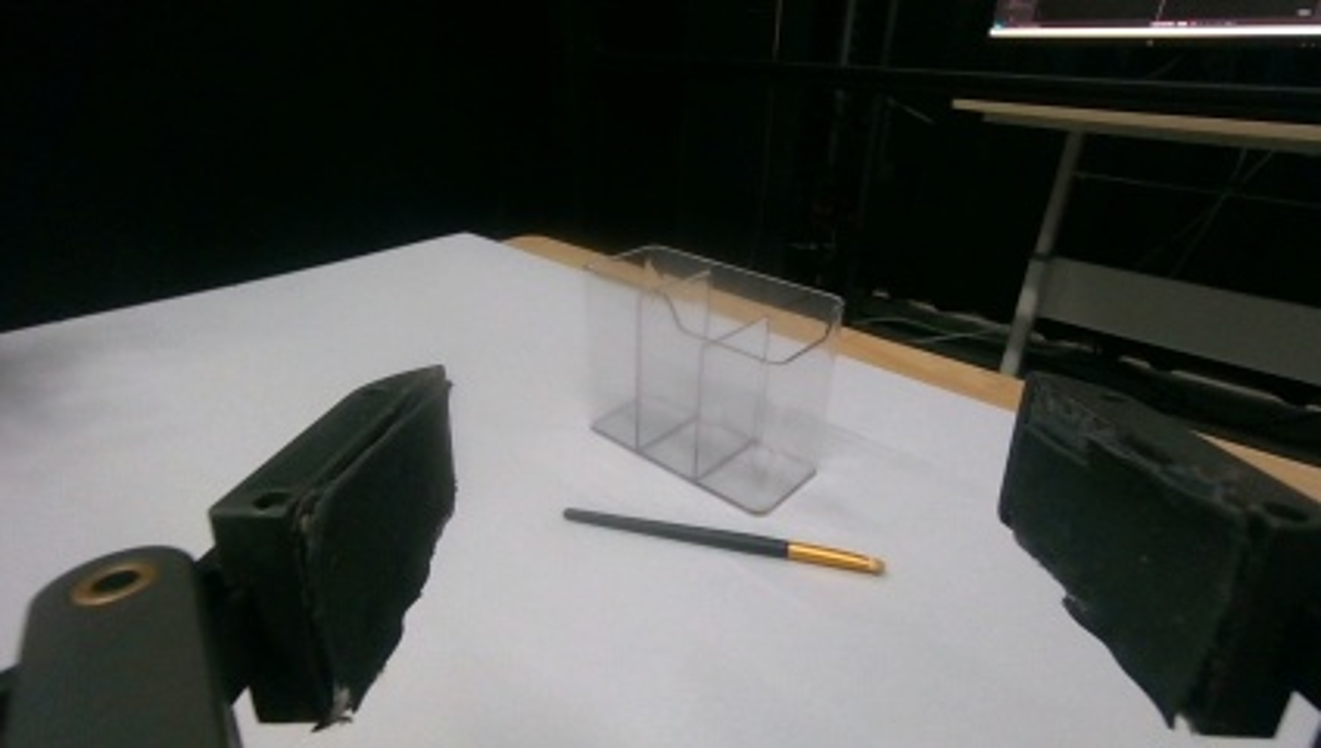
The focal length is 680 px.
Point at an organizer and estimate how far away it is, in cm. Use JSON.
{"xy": [755, 381], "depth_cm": 31.0}
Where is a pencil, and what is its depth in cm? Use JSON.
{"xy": [721, 537], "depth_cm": 32.0}
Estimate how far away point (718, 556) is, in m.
0.315
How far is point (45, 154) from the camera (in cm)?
94.3
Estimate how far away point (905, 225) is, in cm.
211.8
